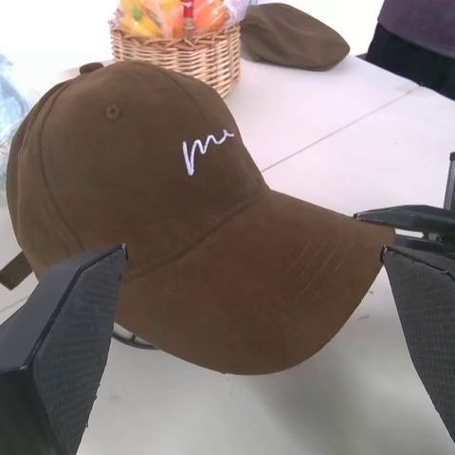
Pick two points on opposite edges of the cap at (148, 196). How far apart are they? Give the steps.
Physical span ≈ 20.7 cm
Edge pixels: (23, 122), (349, 315)
Span in pixels = √((349 − 23)² + (315 − 122)²) = 379 px
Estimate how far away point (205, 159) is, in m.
0.198
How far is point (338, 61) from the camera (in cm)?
70.1
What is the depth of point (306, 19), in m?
0.745
